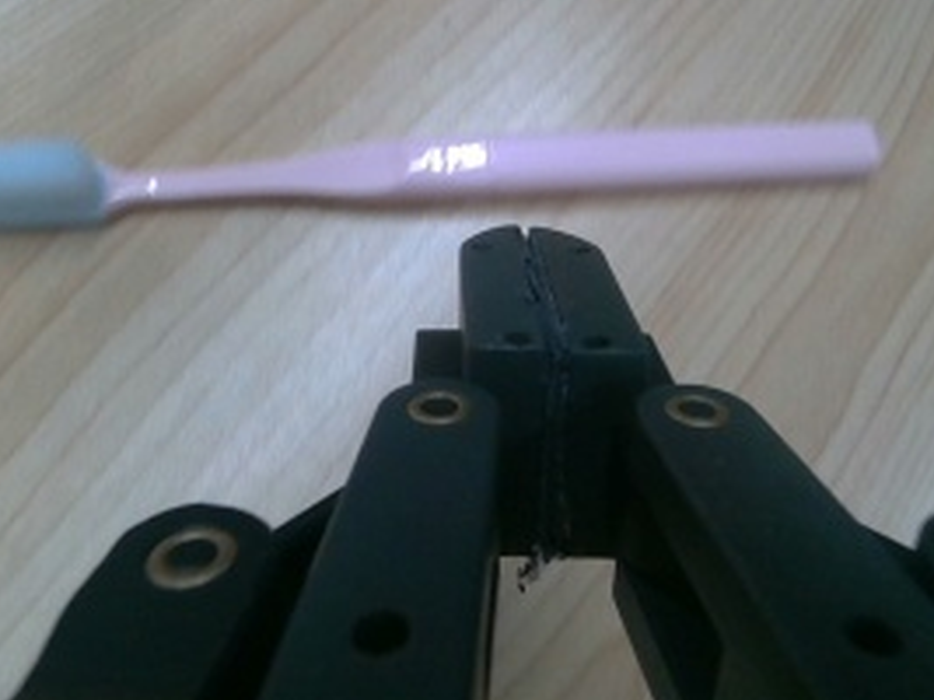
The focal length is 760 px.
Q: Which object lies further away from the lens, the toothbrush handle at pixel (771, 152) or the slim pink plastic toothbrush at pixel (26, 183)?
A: The toothbrush handle.
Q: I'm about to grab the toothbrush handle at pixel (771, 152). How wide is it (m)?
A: Around 0.012 meters.
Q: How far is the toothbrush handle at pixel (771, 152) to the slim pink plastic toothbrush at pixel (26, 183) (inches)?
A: Around 5.8 inches.
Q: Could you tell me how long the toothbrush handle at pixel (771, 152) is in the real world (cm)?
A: Around 10.3 centimeters.
